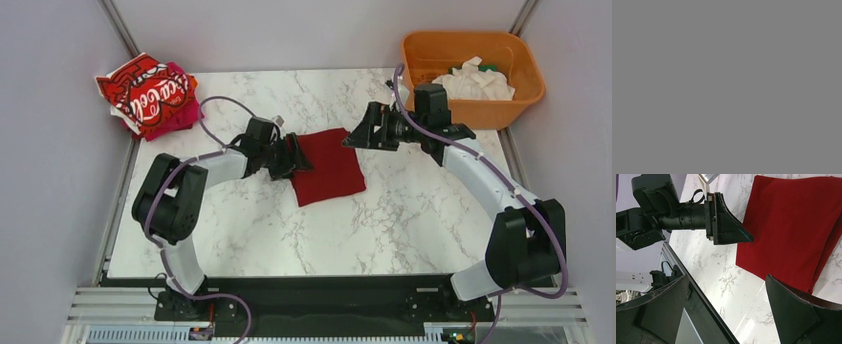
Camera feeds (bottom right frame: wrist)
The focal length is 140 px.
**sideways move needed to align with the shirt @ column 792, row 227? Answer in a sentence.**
Seen from the wrist camera, the shirt @ column 792, row 227 is offset from the fingertips by 131 mm right.

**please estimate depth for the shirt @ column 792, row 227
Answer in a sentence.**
Relative to the camera, the shirt @ column 792, row 227 sits at a depth of 273 mm.

